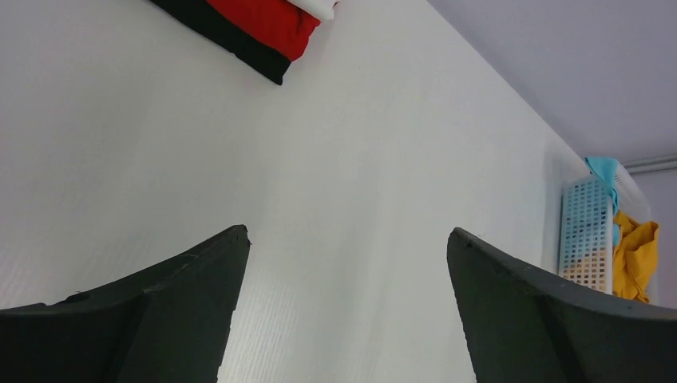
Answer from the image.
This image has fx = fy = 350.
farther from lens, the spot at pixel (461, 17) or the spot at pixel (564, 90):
spot at pixel (564, 90)
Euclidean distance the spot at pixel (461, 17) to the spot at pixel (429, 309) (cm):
49.3
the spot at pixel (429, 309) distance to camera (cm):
47.4
